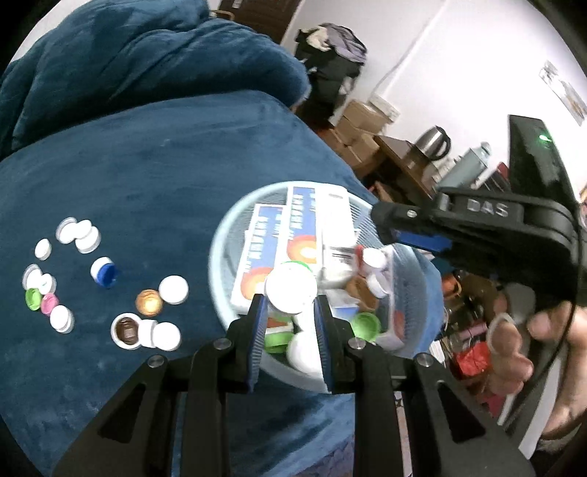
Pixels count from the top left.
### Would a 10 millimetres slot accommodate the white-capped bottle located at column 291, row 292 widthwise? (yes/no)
No

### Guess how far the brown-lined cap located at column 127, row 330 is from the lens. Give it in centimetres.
Approximately 17.7 centimetres

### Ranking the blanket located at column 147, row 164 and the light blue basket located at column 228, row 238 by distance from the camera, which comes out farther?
The blanket

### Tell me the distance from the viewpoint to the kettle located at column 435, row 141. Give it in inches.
Approximately 38.6 inches

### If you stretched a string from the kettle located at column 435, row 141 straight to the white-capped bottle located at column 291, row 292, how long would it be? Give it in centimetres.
Approximately 131.7 centimetres

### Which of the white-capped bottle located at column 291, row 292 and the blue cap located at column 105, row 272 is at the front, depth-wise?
The white-capped bottle

